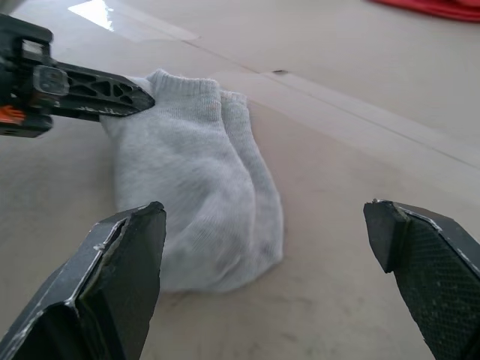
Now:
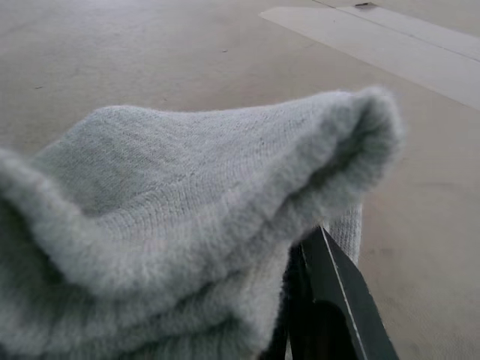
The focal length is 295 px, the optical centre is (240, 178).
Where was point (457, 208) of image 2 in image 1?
[331, 208]
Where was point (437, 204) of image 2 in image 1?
[320, 206]
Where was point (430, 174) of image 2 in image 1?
[317, 188]
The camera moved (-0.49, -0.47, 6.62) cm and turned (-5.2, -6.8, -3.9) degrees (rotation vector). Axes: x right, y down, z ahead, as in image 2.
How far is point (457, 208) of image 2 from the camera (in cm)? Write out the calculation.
In image 1: (331, 208)
Lens distortion: small
Corrected for the turn = (331, 208) rotated by (5.2, 6.8, 3.9) degrees = (369, 189)
Disparity in x = 369 - 457 = -88 px
Pixels from centre = 369 - 240 = 129 px
Depth = (focal length × move right - pixels from centre × move ahead) / disparity = (295 × (-0.49) - 129 × 6.62) / (-88) = (-144.55 - 853.98) / (-88) = -998.53 / (-88) = 11.3 cm
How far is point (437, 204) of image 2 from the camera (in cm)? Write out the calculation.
In image 1: (320, 206)
Lens distortion: small
Corrected for the turn = (320, 206) rotated by (5.2, 6.8, 3.9) degrees = (357, 186)
Disparity in x = 357 - 437 = -80 px
Pixels from centre = 357 - 240 = 117 px
Depth = (focal length × move right - pixels from centre × move ahead) / disparity = (295 × (-0.49) - 117 × 6.62) / (-80) = (-144.55 - 774.54) / (-80) = -919.09 / (-80) = 11.5 cm
